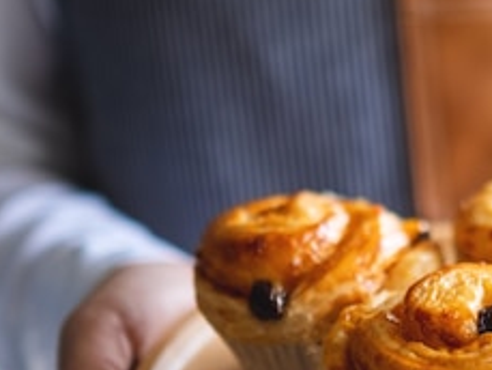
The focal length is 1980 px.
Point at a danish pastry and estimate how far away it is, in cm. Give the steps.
Location: (299, 278)
Endpoints: (215, 330), (415, 220)
Span in pixels = sqrt((415 - 215)**2 + (330 - 220)**2) = 228 px
Physical span ~ 8.5 cm
Depth = focal length * physical span / span in pixels = 1980 * 8.5 / 228 = 73.8 cm
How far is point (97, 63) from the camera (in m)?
0.898
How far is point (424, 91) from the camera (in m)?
0.896
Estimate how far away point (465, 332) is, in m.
0.678
